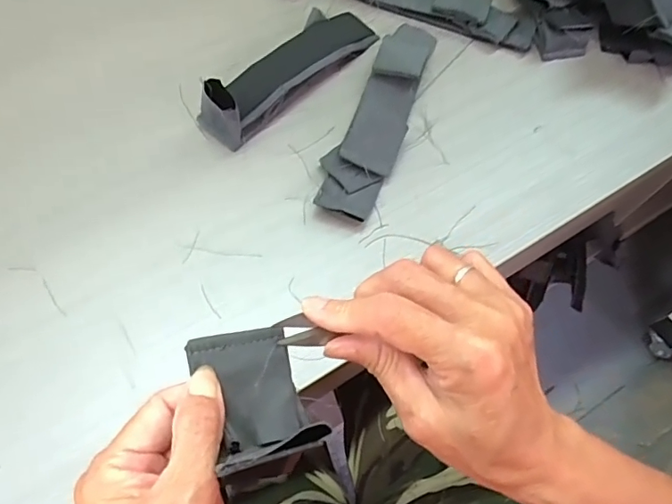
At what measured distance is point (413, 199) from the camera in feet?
1.387

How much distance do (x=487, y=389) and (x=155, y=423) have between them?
0.470 feet

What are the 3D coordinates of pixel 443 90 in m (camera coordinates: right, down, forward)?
(0.101, -0.152, 0.468)

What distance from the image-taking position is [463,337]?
0.204 m

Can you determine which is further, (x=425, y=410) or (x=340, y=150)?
(x=340, y=150)

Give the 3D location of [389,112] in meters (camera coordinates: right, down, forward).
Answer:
(0.045, -0.119, 0.427)

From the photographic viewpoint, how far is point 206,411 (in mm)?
206

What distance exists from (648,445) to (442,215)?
82.3cm

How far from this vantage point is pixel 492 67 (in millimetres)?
483

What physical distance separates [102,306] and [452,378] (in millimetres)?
278

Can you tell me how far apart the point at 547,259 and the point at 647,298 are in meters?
0.499

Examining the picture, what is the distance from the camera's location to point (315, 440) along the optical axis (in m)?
0.180

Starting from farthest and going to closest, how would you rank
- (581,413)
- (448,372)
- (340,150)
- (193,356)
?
(581,413) > (340,150) > (193,356) > (448,372)

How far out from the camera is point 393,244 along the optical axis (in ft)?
1.321

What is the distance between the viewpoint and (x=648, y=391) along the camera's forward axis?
1.028 metres

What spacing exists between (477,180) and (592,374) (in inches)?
31.22

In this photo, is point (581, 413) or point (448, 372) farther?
point (581, 413)

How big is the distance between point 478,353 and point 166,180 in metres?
0.309

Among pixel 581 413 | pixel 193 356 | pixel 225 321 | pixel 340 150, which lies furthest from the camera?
pixel 581 413

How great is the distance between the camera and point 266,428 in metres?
0.221

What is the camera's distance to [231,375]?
0.755 ft

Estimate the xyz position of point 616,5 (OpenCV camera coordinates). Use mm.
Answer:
(258, -227, 460)

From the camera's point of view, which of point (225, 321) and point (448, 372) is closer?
point (448, 372)
